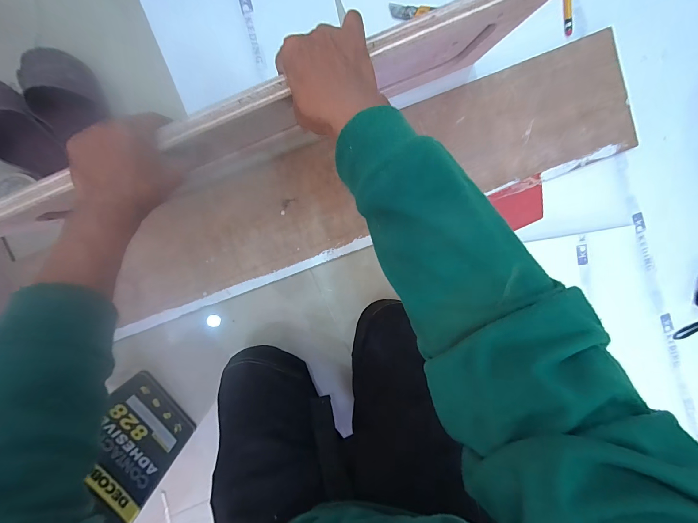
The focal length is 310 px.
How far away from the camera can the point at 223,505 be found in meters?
0.429

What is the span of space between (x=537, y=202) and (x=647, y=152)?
0.679 ft

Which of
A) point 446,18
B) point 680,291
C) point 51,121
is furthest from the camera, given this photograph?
point 680,291

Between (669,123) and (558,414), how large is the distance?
688 millimetres

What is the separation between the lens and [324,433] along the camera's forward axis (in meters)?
0.453

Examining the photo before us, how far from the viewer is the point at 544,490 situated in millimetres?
124

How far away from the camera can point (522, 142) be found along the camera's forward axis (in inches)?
21.54

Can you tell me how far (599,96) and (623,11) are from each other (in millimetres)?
136

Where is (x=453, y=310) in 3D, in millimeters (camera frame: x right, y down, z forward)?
(63, 30, 187)

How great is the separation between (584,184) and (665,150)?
5.62 inches

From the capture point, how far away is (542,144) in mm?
546

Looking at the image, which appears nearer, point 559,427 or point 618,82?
point 559,427

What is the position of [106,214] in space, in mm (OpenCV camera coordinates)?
(-224, -44, 288)

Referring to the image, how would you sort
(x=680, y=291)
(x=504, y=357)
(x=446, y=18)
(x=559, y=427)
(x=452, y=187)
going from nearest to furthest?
(x=559, y=427)
(x=504, y=357)
(x=452, y=187)
(x=446, y=18)
(x=680, y=291)

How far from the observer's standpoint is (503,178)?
55.7cm

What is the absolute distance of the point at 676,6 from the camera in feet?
1.662

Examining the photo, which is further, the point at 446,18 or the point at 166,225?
the point at 166,225

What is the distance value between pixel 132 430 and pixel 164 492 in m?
0.256

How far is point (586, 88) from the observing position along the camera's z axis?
53.4 cm

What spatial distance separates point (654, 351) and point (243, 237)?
81.1 cm

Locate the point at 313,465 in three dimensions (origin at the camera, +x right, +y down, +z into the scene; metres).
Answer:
(-0.048, 0.281, 0.429)

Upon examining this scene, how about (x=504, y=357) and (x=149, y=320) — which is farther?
(x=149, y=320)

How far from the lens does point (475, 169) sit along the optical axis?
55.5 cm
